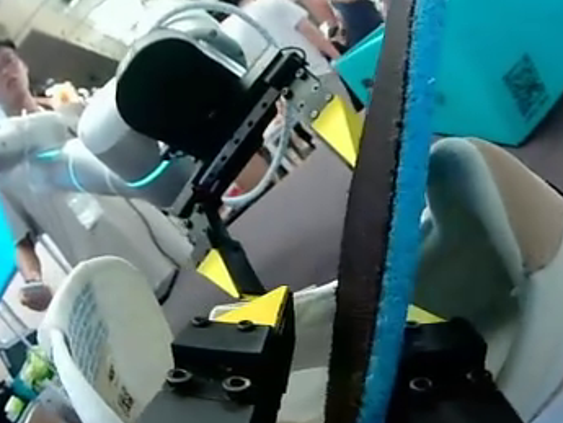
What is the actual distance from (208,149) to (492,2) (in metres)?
0.253

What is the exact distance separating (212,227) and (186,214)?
35 mm

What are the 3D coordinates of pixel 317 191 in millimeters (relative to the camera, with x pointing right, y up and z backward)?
(59, 32, -560)

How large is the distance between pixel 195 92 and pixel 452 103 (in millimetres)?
241

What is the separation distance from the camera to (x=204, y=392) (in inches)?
2.72

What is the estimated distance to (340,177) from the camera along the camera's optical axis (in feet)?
1.743

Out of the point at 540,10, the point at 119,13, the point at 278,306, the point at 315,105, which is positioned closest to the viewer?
the point at 278,306

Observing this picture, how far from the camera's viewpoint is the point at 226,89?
8.31 inches

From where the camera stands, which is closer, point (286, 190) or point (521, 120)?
point (521, 120)

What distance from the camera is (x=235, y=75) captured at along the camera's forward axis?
0.691ft

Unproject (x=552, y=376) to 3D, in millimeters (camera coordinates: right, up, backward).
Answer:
(81, -57, -74)

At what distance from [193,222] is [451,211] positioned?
0.539 feet

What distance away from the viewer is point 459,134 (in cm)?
32.7

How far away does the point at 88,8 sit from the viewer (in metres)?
4.721

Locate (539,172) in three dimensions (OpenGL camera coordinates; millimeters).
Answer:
(190, 23, -202)

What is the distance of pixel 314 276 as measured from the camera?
0.353 meters

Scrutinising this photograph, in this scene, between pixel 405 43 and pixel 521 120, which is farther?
pixel 521 120

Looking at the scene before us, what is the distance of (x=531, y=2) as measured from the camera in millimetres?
199

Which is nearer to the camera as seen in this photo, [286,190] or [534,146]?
[534,146]

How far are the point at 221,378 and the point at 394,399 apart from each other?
0.135 ft

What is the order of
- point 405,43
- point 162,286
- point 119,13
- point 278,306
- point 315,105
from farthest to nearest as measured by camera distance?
point 119,13
point 162,286
point 315,105
point 278,306
point 405,43

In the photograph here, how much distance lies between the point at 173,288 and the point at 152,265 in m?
0.206

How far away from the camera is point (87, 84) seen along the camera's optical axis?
5715mm
